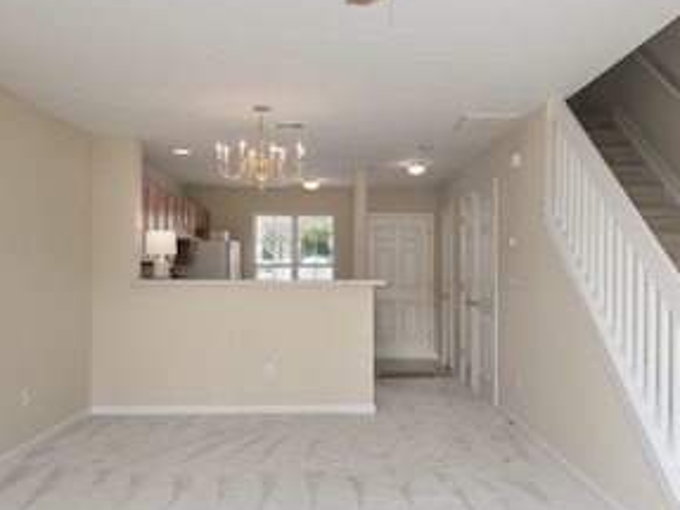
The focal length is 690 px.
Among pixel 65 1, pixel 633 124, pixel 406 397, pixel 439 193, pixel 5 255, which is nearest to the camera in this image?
pixel 65 1

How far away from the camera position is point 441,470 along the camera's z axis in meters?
4.10

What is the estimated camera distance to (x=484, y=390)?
6363 millimetres

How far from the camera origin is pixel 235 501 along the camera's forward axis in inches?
141

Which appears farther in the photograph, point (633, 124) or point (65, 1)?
point (633, 124)

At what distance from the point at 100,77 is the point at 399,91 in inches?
68.7

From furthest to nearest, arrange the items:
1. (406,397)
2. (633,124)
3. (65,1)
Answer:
(406,397), (633,124), (65,1)

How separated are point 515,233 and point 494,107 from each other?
1.07 metres

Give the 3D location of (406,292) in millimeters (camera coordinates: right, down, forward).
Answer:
(918, 526, 9324)

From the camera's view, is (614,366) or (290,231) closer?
(614,366)

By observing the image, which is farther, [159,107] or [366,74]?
[159,107]

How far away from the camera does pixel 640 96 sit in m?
5.20

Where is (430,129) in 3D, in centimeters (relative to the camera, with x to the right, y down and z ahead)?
(71, -97, 541)

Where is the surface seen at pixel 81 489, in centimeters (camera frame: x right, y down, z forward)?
(-140, 129, 383)

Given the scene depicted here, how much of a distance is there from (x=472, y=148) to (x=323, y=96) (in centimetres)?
215

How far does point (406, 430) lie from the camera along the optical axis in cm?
519

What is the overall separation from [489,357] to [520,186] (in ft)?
5.81

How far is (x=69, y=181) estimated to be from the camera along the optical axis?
534 cm

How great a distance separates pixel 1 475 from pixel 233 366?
7.06ft

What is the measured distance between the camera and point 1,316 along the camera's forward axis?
14.2ft

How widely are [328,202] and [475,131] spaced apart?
415 cm

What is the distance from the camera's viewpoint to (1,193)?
169 inches

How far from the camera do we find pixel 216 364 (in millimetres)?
5928
